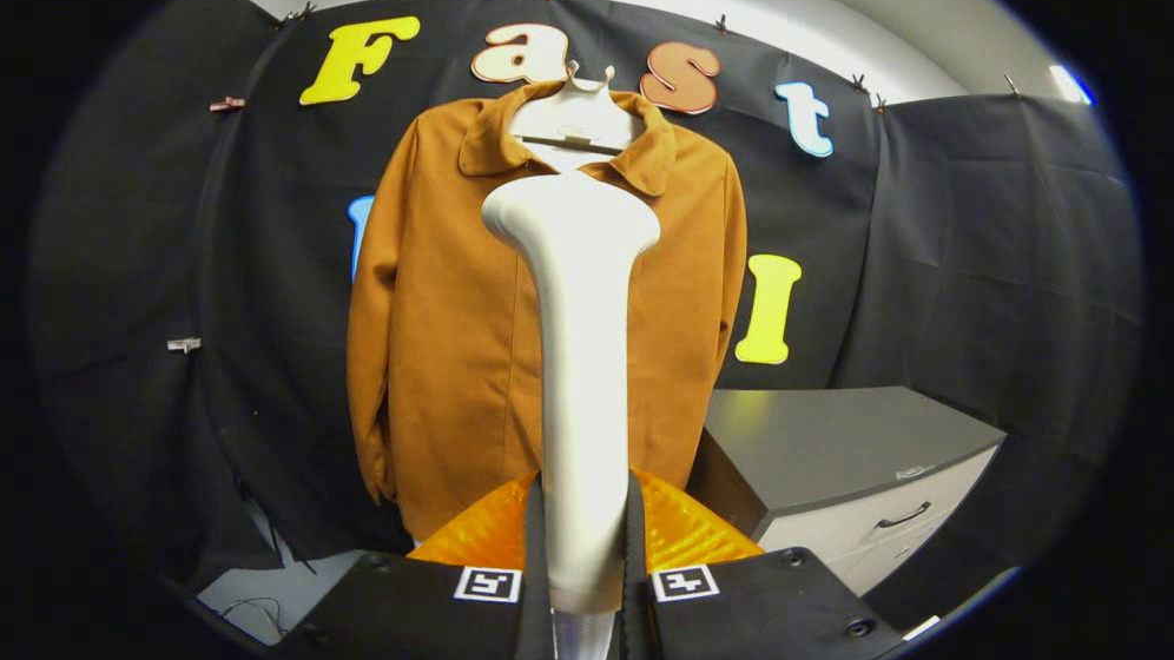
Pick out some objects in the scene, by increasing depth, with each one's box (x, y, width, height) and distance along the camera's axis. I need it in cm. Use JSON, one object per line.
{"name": "gray drawer cabinet", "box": [687, 387, 317, 208], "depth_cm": 27.7}
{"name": "brown jacket", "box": [347, 80, 399, 459], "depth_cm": 36.8}
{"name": "white clothes hanger", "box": [508, 60, 137, 97], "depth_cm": 39.2}
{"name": "yellow letter", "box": [471, 24, 97, 58], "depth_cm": 70.7}
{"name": "orange letter", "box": [640, 42, 81, 72], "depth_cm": 76.8}
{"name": "blue letter", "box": [774, 81, 58, 77], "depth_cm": 81.7}
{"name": "yellow letter", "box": [736, 255, 66, 109], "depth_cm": 88.9}

